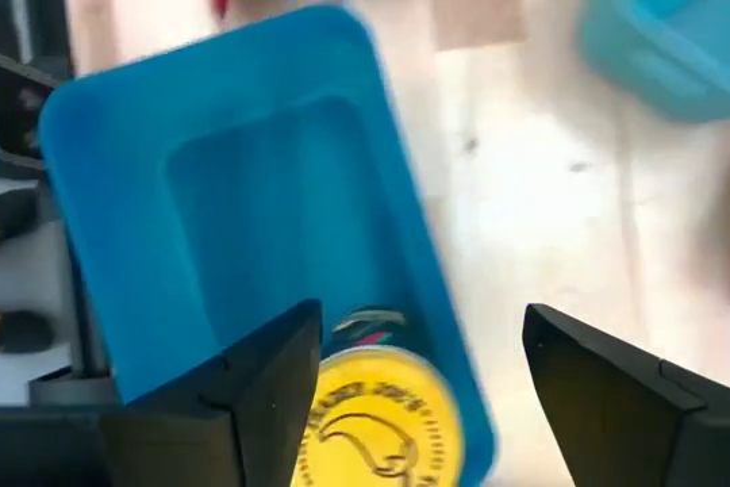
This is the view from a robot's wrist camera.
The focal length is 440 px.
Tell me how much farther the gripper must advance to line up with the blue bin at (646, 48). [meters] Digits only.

0.092

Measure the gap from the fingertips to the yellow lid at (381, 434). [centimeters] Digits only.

3.3

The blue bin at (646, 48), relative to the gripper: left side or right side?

right

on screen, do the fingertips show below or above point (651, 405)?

above

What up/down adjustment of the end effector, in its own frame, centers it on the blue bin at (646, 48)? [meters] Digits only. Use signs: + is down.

-0.068

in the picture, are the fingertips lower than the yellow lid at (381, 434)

no

